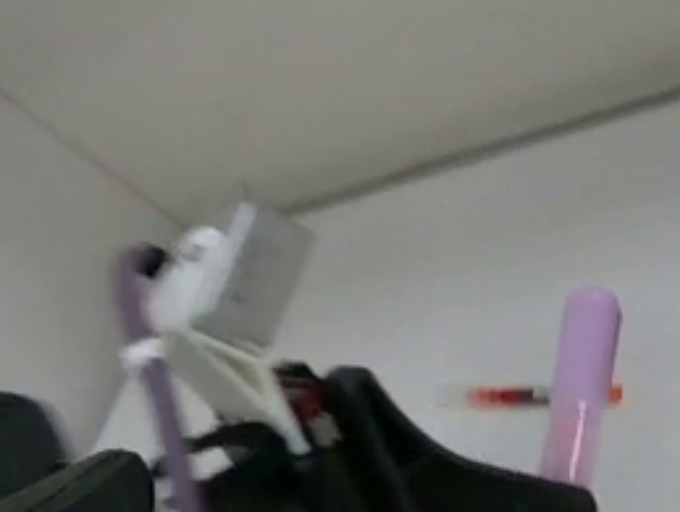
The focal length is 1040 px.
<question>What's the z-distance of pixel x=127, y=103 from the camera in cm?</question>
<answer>97.7 centimeters.</answer>
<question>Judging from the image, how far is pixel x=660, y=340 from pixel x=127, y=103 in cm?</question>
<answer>57.2 centimeters.</answer>
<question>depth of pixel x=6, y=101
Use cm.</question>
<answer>103.5 centimeters.</answer>
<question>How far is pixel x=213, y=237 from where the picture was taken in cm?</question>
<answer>31.1 centimeters.</answer>
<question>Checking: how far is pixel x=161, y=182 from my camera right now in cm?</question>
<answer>106.6 centimeters.</answer>
